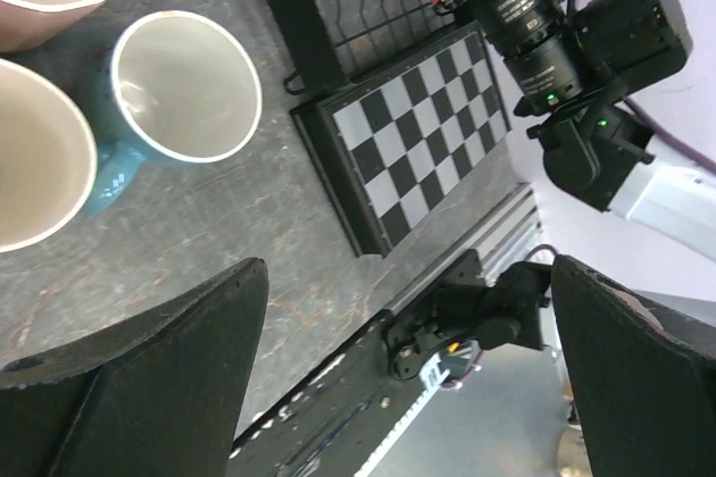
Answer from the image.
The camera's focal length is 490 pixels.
<question>Measuring sideways from the tall cream mug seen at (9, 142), which edge of the frame, left or right, could a ruler reach in the shortest distance?</question>
<answer>left</answer>
<question>Of the tall cream mug and the light blue handle, how many sit further right in the photo than the light blue handle: none or one?</question>
<answer>none</answer>
<question>Does moving the light blue handle to the image centre require increasing its x-coordinate?</question>
<answer>yes</answer>
